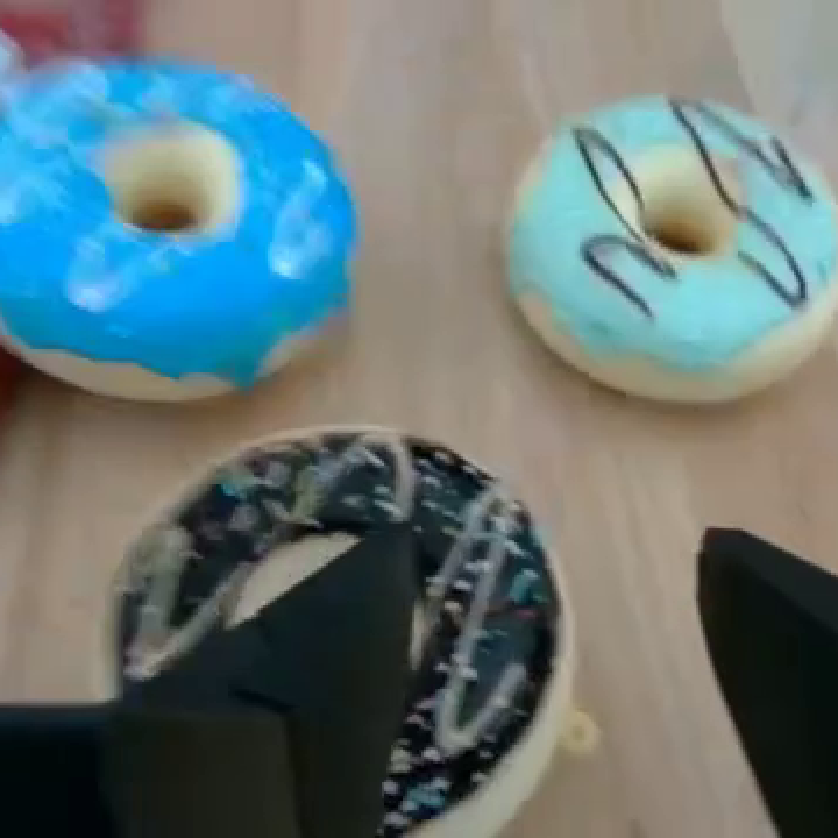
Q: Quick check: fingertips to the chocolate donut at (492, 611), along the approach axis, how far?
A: 0.5 in from the fingertips.
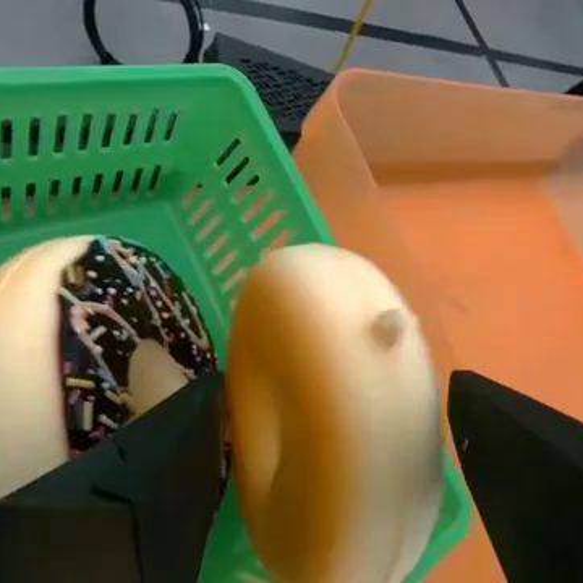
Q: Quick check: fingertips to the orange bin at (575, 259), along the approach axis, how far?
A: 9.1 in from the fingertips.
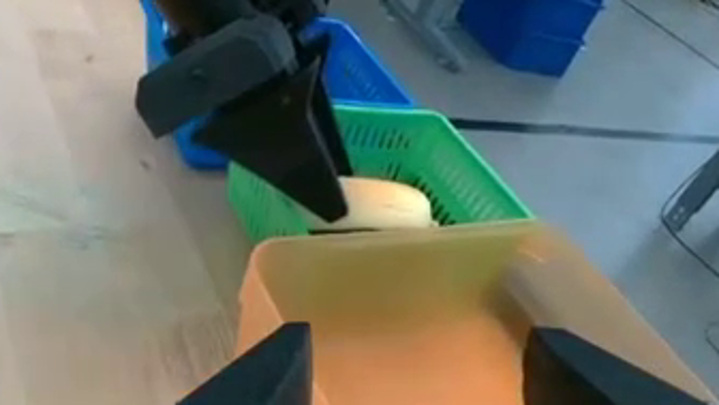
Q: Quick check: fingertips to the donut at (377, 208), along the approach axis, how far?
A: 8.4 in from the fingertips.
